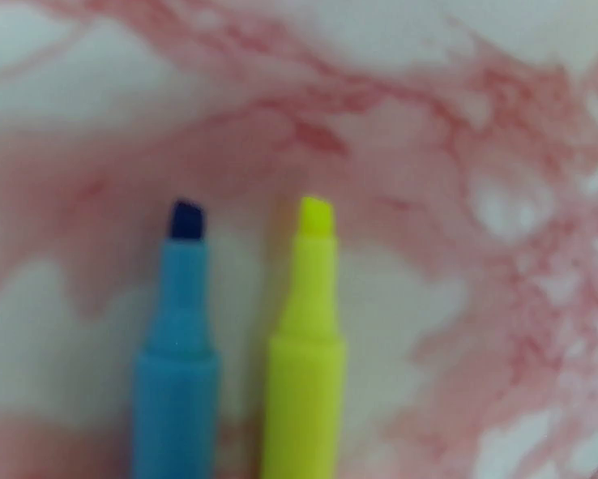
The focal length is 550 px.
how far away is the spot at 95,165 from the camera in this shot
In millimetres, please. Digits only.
88
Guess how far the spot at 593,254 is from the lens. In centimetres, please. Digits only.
15.8
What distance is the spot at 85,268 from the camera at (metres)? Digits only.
0.088
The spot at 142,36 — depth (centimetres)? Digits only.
9.0
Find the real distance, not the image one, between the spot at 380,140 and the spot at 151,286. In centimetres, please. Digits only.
5.7
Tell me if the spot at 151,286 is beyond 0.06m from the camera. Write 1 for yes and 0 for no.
1
